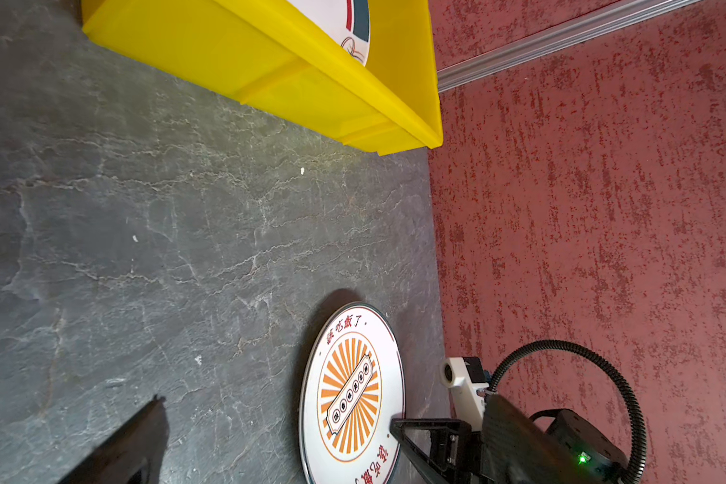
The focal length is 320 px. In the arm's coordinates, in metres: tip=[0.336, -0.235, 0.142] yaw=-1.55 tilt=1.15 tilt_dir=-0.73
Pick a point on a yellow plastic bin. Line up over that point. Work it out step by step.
Yellow plastic bin: at (178, 7)
Going straight down, the gripper lands at: (114, 375)
Error right in the picture ≈ -0.029 m, after correcting for the viewing angle (in raw pixels, the point is right of the landing spot)
Error up in the picture ≈ 0.153 m
Picture right, in the arm's axes = (cos(yaw), sin(yaw)) = (cos(-1.55), sin(-1.55)) = (0.021, -1.000)
Picture up, in the arm's axes = (-sin(yaw), cos(yaw)) = (1.000, 0.021)
Move = error right × picture right + error up × picture up = -0.029 × (0.021, -1.000) + 0.153 × (1.000, 0.021) = (0.152, 0.032) m
Target = tip + move = (0.336, -0.235) + (0.152, 0.032) = (0.488, -0.203) m
Distance to move = √(0.152² + 0.032²) = 0.155 m
Lined up before the move (within 0.02 m)? 0.155 ≥ 0.02, so no
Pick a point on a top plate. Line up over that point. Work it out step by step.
Top plate: at (352, 391)
Going straight down, the gripper lands at: (114, 375)
Error right in the picture ≈ 0.231 m
Error up in the picture ≈ -0.040 m
Picture right, in the arm's axes = (cos(yaw), sin(yaw)) = (cos(-1.55), sin(-1.55)) = (0.021, -1.000)
Picture up, in the arm's axes = (-sin(yaw), cos(yaw)) = (1.000, 0.021)
Move = error right × picture right + error up × picture up = 0.231 × (0.021, -1.000) + (-0.040) × (1.000, 0.021) = (-0.035, -0.232) m
Target = tip + move = (0.336, -0.235) + (-0.035, -0.232) = (0.301, -0.467) m
Distance to move = √((-0.035)² + (-0.232)²) = 0.235 m
Lined up before the move (within 0.02 m)? 0.235 ≥ 0.02, so no
